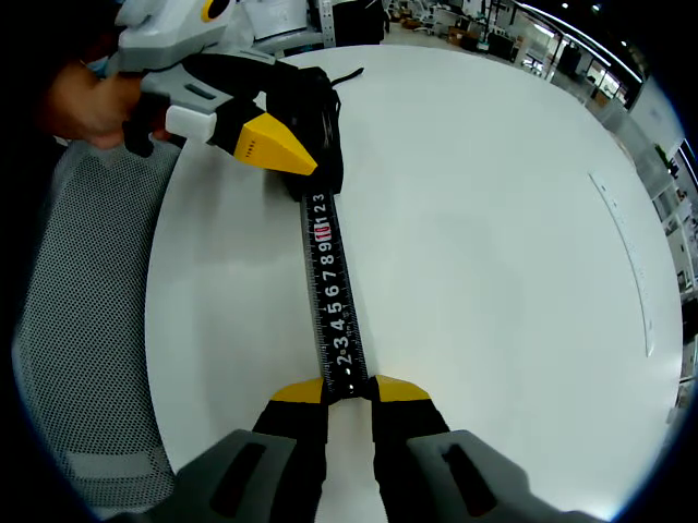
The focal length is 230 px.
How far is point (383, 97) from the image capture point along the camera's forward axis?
0.222m

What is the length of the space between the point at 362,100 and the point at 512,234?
219 mm

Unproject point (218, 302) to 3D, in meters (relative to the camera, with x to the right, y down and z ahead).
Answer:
(-0.096, 0.023, 0.145)

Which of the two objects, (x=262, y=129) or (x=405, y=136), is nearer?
(x=262, y=129)

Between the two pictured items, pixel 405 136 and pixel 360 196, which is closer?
pixel 360 196

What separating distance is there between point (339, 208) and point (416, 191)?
62 mm

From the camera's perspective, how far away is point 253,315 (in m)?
0.142

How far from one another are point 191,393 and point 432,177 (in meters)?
0.258

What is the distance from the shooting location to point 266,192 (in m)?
0.176

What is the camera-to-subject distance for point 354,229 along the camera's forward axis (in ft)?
0.522

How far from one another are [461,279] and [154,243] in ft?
0.906

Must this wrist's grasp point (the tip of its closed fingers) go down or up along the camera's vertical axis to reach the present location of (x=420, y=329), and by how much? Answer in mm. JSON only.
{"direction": "up", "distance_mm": 25}

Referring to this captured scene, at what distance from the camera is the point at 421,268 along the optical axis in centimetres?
14.8

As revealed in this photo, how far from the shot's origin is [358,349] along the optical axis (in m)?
0.117

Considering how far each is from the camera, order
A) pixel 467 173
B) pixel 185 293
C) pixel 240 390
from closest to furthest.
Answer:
pixel 240 390 → pixel 185 293 → pixel 467 173

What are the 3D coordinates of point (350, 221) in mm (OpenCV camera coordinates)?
(-1, -34, 162)

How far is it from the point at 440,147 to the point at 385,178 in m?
0.073

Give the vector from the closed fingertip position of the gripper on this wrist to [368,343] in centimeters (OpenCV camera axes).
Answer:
(0.5, -1.8, 0.8)

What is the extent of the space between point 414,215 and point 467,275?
0.188 ft

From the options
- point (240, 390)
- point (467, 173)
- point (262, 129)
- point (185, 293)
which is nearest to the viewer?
point (262, 129)

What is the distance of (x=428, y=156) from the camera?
0.600 ft

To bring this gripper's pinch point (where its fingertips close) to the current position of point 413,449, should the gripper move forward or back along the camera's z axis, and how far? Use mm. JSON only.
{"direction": "back", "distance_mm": 74}

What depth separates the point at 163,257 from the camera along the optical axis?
16.1cm

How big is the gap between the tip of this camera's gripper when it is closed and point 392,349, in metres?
0.025

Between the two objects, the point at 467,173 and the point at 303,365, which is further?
the point at 467,173

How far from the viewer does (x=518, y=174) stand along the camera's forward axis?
176 millimetres

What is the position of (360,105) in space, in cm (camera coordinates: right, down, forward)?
(0.9, -19.0, 21.6)
